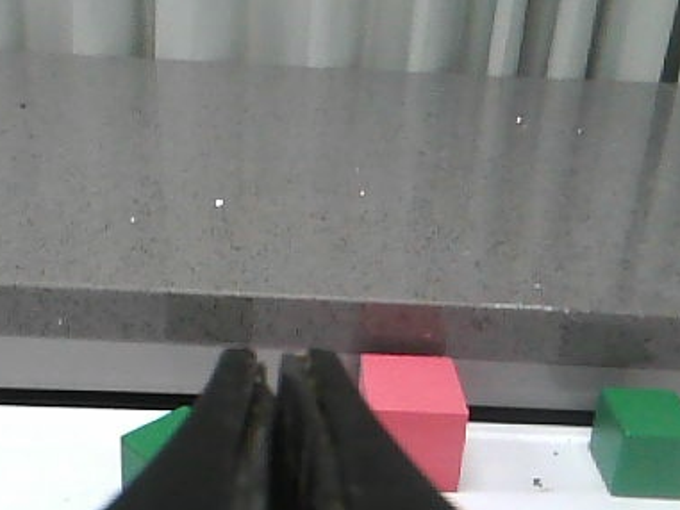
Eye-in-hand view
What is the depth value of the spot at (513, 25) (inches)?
Its depth is about 43.3 in.

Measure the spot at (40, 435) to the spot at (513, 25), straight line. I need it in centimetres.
Around 78.6 cm, point to point.

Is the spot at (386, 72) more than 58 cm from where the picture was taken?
Yes.

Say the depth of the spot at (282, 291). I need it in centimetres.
About 57.2 cm from the camera.

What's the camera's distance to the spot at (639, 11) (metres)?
Roughly 1.097 m from the viewpoint.

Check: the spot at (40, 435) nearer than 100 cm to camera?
Yes.

